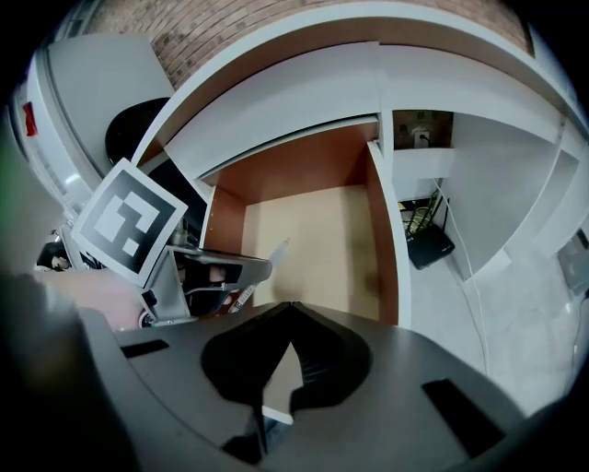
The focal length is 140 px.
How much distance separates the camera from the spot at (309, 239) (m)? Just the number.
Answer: 0.248
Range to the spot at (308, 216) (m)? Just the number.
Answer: 0.259
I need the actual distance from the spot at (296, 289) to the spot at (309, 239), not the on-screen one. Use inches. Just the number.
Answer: 3.7
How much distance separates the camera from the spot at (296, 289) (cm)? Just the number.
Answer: 23.6
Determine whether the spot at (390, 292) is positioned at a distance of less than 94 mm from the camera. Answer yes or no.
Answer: No.
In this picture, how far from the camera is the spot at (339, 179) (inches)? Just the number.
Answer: 9.0
